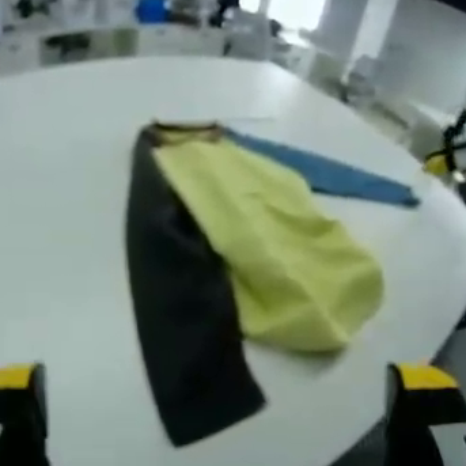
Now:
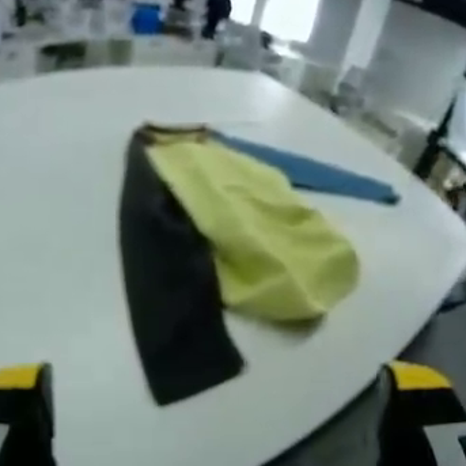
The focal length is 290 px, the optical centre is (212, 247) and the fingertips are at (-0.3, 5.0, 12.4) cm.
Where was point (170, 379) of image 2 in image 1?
[185, 418]
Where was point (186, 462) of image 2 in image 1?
out of view
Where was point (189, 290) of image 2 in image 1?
[204, 318]
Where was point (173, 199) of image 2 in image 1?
[184, 210]
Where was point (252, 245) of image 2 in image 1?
[272, 265]
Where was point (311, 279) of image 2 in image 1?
[334, 302]
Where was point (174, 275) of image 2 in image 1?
[187, 300]
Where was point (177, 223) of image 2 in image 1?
[189, 239]
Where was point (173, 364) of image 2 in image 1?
[188, 401]
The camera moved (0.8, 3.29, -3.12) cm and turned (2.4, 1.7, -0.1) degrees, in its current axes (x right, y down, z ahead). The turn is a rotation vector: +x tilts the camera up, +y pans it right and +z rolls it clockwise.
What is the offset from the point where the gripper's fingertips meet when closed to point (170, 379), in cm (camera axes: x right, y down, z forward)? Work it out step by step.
Same point in image 1: (185, 418)
Lens distortion: too large to triangulate
Depth ≈ 22.9 cm
Right of the camera ≈ -3.6 cm
Down from the camera ≈ 11.4 cm
From the fingertips = (right, down, depth) - fingertips = (-3.6, 11.4, 22.9) - (-0.3, 5.0, 12.4) = (-3.3, 6.4, 10.5) cm
Between the fingers? no
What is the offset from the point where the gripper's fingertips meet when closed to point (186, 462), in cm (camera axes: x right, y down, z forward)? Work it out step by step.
Same point in image 1: out of view, so can't triangulate
Depth ≈ 18.0 cm
Right of the camera ≈ -2.0 cm
Down from the camera ≈ 16.9 cm
From the fingertips = (right, down, depth) - fingertips = (-2.0, 16.9, 18.0) - (-0.3, 5.0, 12.4) = (-1.7, 11.9, 5.6) cm
Between the fingers? no
